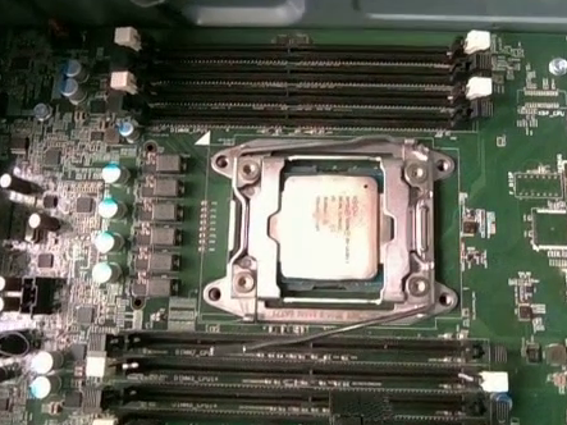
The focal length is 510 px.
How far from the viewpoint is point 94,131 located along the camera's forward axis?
0.748 ft

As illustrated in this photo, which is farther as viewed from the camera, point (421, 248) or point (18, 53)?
point (18, 53)

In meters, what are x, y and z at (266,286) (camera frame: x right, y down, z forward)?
(-0.006, 0.029, 0.203)

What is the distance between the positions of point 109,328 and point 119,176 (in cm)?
6.3

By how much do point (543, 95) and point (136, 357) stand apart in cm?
20.3

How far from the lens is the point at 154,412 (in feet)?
0.665

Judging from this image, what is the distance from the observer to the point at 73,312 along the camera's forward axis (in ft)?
0.708

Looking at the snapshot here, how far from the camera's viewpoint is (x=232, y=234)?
210 mm

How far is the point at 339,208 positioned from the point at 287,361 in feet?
0.212

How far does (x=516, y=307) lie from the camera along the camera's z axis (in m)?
0.199

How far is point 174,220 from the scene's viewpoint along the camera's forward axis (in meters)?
0.215

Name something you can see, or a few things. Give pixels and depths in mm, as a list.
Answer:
- cpu cover (247, 229): 209 mm

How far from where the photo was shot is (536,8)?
0.203m

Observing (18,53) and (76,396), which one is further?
(18,53)

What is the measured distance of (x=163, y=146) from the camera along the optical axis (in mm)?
224

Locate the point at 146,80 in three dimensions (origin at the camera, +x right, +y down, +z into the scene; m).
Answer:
(-0.059, -0.057, 0.221)

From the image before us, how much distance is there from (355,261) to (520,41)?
4.90 inches
